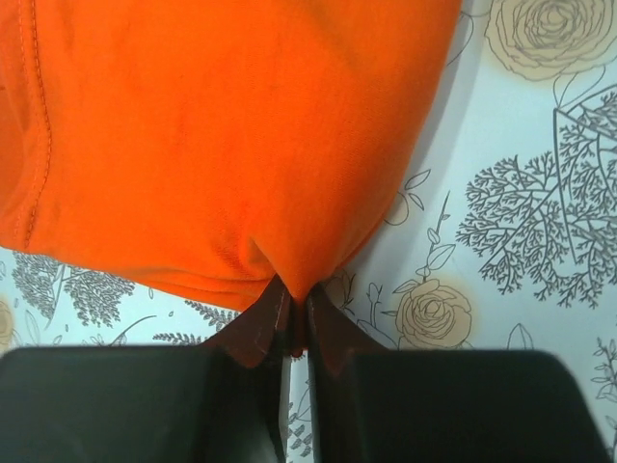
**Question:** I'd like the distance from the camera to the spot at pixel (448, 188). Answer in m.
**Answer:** approx. 0.133 m

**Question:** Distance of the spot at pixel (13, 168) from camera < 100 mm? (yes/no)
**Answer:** no

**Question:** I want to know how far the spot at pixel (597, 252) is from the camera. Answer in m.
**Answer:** approx. 0.119 m

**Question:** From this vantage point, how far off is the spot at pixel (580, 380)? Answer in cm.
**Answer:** approx. 3.1 cm

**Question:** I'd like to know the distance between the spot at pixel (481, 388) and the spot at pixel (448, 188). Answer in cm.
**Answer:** approx. 11.2 cm

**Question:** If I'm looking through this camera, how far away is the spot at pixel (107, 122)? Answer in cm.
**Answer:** approx. 17.2 cm

